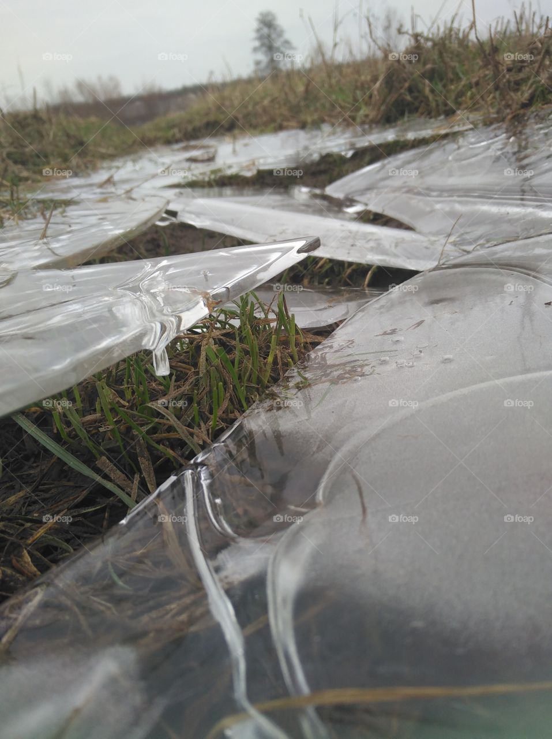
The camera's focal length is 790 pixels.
Which is the more distant of the spot at (x=319, y=326) and the ice shard at (x=314, y=221)? Answer in a sentence.

Checking the spot at (x=319, y=326) against the ice shard at (x=314, y=221), the farther from the camera turns out to be the ice shard at (x=314, y=221).

Please tell me the depth of the spot at (x=301, y=525) as seen from the camera. Answer in a sentence.

The range from the camera to the spot at (x=301, y=525) is 0.489 m.

So how far away from us is the spot at (x=548, y=537) in this picture? Answer in a sentence.

The distance between the camera and the spot at (x=548, y=537) comes out to 0.473 m.

what is distance of the spot at (x=126, y=601) to the camera
Answer in a sentence.

The spot at (x=126, y=601) lies at roughly 0.474 m from the camera.

